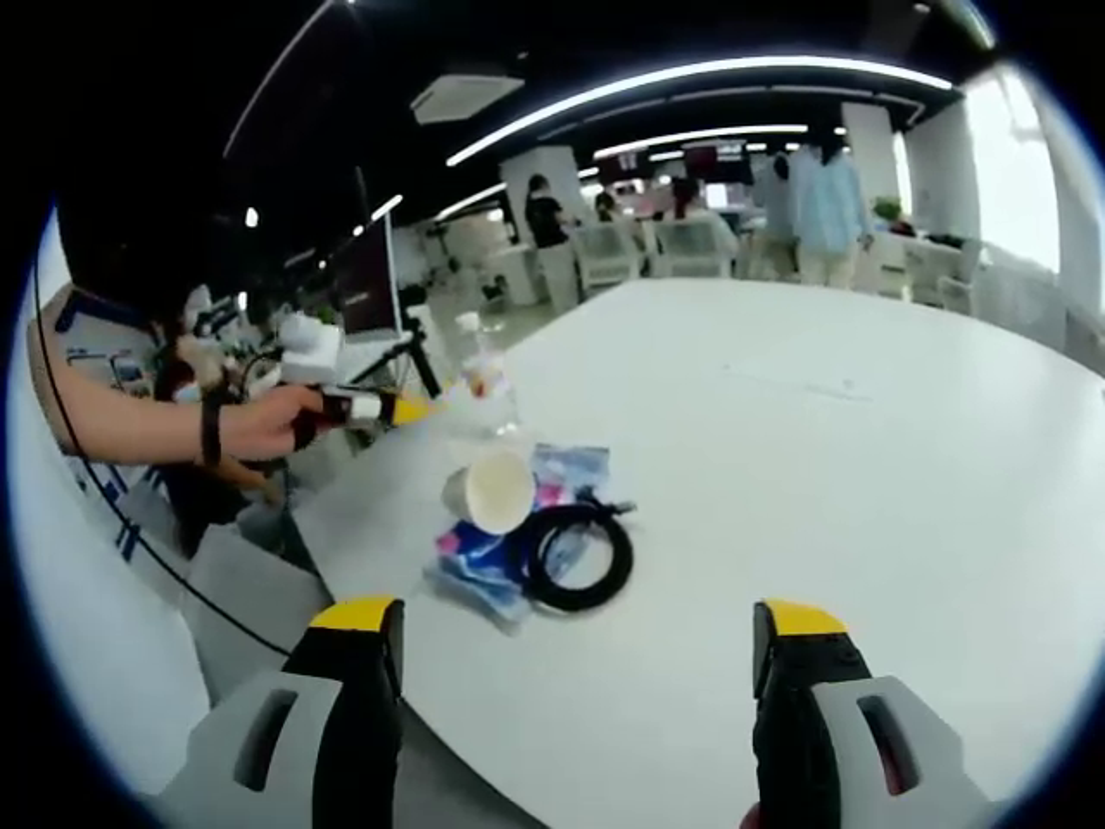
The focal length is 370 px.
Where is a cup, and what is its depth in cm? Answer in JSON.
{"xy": [489, 493], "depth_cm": 30.2}
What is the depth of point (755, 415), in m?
0.42
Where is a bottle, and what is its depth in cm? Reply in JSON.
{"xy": [480, 361], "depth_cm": 46.8}
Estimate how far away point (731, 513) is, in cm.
31.5
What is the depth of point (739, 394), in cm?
46.7
